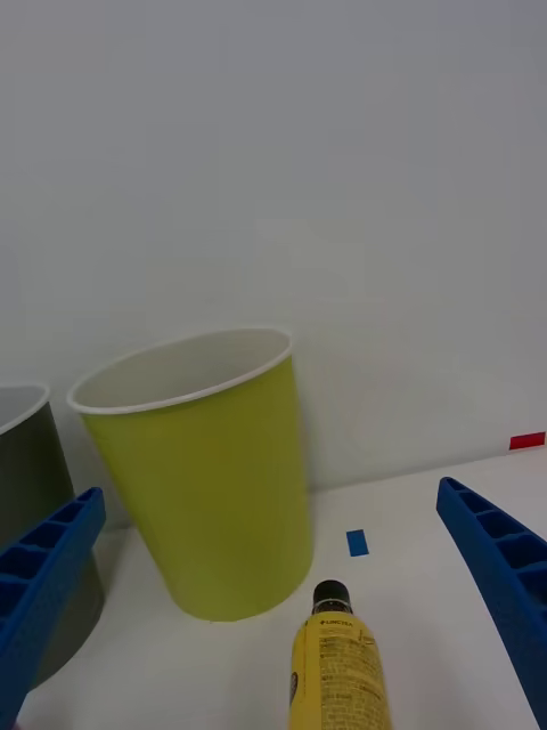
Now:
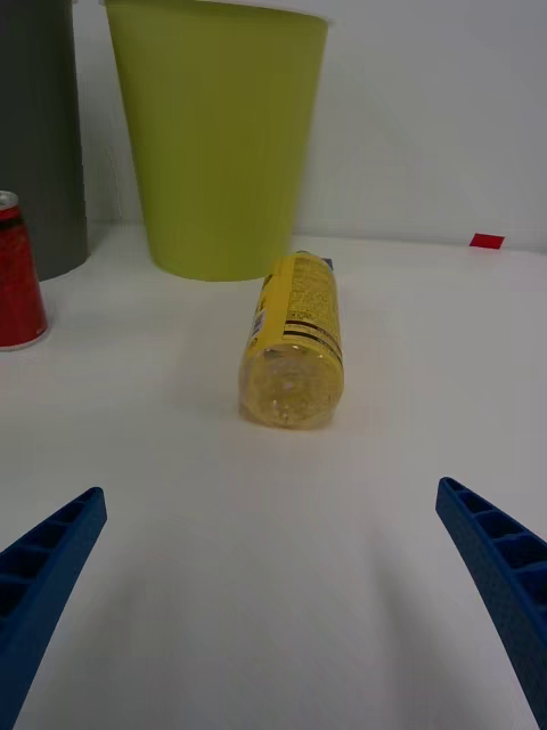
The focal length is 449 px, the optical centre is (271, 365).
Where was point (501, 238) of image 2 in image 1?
[542, 434]
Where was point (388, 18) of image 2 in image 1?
[349, 291]
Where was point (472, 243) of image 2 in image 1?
[511, 447]
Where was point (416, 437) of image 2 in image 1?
out of view
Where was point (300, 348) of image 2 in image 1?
out of view
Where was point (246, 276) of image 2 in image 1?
[274, 602]
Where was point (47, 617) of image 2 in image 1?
on the gripper
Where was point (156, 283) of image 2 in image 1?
[177, 641]
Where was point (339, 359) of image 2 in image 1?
out of view
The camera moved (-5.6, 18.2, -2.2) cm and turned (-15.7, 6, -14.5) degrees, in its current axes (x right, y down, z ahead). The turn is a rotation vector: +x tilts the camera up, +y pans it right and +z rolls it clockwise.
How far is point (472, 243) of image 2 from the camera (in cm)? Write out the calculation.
In image 1: (511, 447)
Lens distortion: small
Without the rotation = (511, 447) rotated by (15.7, -6, 14.5) degrees = (437, 371)
Parallax in y = 371 − 243 = 128 px
Pixels from centre = 371 − 365 = 6 px
Depth = (focal length × move down − pixels from centre × move ahead) ÷ parallax = (449 × 18.2 − 6 × (-2.2)) ÷ 128 = (8171.8 − (-13.2)) ÷ 128 = 8185 ÷ 128 = 63.9 cm
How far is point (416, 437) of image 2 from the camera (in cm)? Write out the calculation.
In image 1: out of view, so can't triangulate
Depth ≈ 28.8 cm
